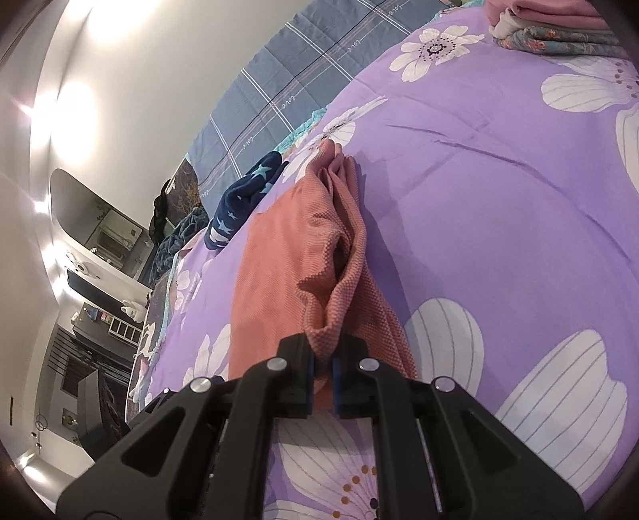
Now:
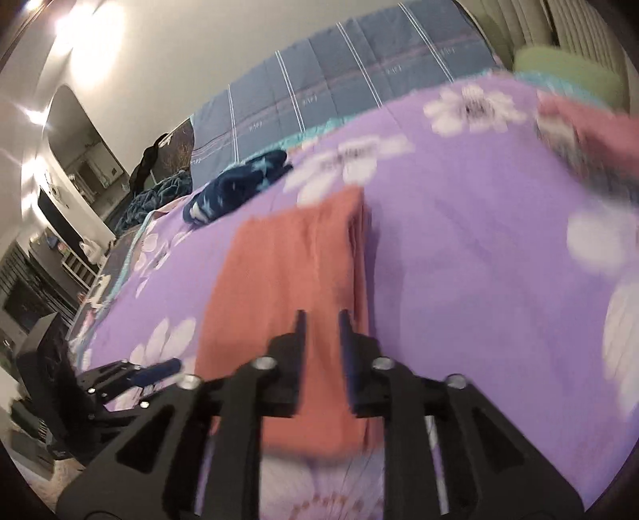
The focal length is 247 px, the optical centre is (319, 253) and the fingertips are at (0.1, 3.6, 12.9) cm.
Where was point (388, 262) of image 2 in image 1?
[381, 195]
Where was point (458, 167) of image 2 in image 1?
[430, 97]
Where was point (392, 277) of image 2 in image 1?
[390, 205]
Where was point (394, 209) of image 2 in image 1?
[377, 150]
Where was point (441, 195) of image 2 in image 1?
[418, 124]
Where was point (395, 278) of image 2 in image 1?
[392, 205]
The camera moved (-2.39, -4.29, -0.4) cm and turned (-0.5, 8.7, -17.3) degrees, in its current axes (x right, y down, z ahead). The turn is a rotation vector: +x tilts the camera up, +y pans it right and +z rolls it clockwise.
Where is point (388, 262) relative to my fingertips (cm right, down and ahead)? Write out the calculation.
Match in image 1: (381, 195)
Lens distortion: small
Corrected for the turn = (381, 195) rotated by (0.5, -8.7, 17.3) degrees = (357, 210)
Parallax in y = 210 - 262 = -52 px
Pixels from centre = 210 - 253 = -43 px
Depth = (focal length * move down - pixels from centre * move ahead) / parallax = (247 * (-4.29) - (-43) * (-0.4)) / (-52) = (-1059.63 - 17.2) / (-52) = -1076.83 / (-52) = 20.7 cm
Right of the camera ~ 6.0 cm
Down from the camera ~ 0.7 cm
From the fingertips = (right, down, depth) - fingertips = (6.0, 0.7, 20.7) - (0.1, 3.6, 12.9) = (5.9, -2.9, 7.8) cm
Between the fingers? no
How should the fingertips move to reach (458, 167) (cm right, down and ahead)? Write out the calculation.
Match in image 1: (430, 97)
Lens distortion: too large to triangulate
Depth ~ 24.0 cm
Right of the camera ~ 16.0 cm
Down from the camera ~ -10.0 cm
From the fingertips = (right, down, depth) - fingertips = (16.0, -10.0, 24.0) - (0.1, 3.6, 12.9) = (15.9, -13.6, 11.1) cm
Between the fingers? no
